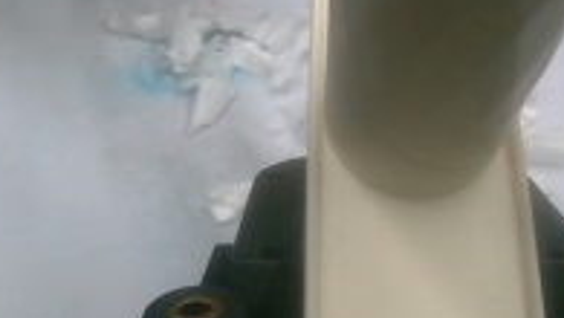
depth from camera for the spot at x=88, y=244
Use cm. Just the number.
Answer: 24.1
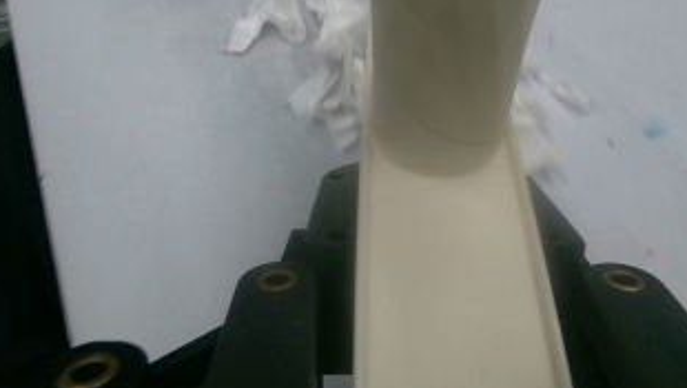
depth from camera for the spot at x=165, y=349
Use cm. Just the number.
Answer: 14.8
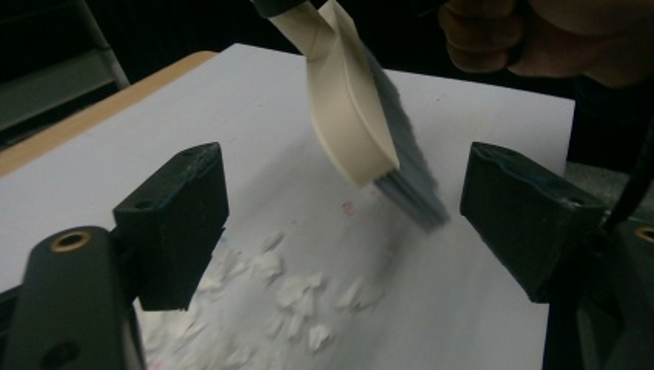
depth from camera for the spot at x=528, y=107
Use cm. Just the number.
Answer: 37.8
